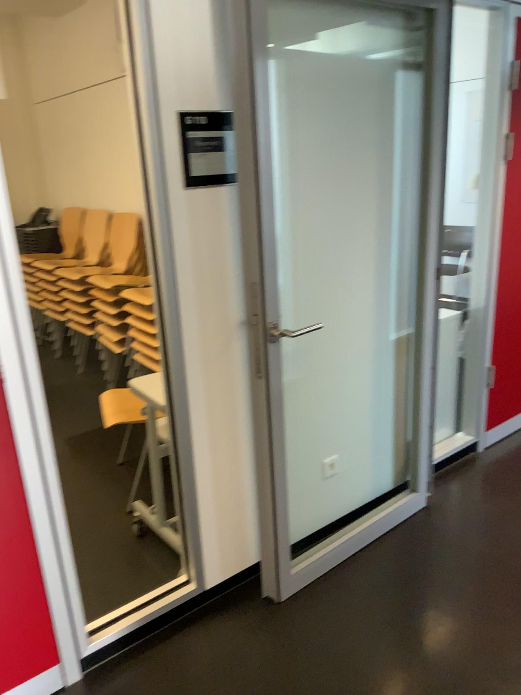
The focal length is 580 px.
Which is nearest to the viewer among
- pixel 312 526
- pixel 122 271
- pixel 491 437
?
pixel 312 526

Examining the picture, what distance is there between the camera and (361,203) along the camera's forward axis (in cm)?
222

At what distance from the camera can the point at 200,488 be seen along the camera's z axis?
2.04 m

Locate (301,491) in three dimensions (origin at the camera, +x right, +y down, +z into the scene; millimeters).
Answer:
(170, 616, 2348)

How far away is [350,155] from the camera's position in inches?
84.0

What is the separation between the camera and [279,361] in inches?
83.3

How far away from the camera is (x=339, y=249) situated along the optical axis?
7.23ft

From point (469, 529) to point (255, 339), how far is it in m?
1.40

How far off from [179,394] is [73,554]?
1.08 metres

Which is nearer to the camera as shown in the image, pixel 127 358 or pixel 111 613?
pixel 111 613

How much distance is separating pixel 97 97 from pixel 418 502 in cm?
356

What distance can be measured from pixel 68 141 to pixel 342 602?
406 centimetres

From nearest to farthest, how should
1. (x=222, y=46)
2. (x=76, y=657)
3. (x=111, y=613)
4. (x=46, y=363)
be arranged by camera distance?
(x=222, y=46)
(x=76, y=657)
(x=111, y=613)
(x=46, y=363)

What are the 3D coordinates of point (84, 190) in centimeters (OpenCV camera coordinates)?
(-141, -121, 465)

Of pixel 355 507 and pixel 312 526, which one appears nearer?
pixel 312 526

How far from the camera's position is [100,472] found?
122 inches

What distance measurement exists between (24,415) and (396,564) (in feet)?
5.11

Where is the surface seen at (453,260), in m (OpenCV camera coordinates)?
(0.96, -0.39, 2.86)

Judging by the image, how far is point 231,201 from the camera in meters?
1.74

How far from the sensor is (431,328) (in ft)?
7.94

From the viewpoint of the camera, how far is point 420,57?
2.16m

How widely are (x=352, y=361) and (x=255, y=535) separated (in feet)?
2.61
